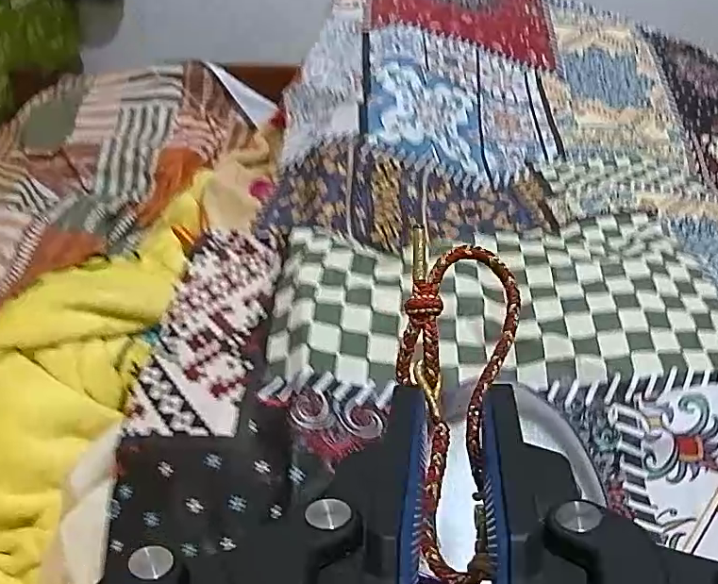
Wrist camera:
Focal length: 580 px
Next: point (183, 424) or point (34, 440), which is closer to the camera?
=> Comparing point (183, 424) with point (34, 440), the nearer to the camera is point (183, 424).
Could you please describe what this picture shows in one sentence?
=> A gripper with two dark jaws is at a looped, knotted red and gold cord, in front of patchwork-patterned fabric with some plain yellow fabric to the left.
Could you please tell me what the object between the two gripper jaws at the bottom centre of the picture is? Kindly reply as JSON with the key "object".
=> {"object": "looped red and gold braided cord"}
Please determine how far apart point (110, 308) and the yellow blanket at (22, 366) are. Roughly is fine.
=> The Euclidean distance from point (110, 308) to the yellow blanket at (22, 366) measures 75 mm.
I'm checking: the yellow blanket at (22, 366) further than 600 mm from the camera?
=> No
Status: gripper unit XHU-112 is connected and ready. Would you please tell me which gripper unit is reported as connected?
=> The connected gripper unit is XHU-112.
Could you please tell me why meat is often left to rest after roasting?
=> Resting lets the juices redistribute through the meat, so less is lost when it is carved.
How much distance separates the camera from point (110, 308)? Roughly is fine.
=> Point (110, 308) appears at a camera distance of 371 mm.
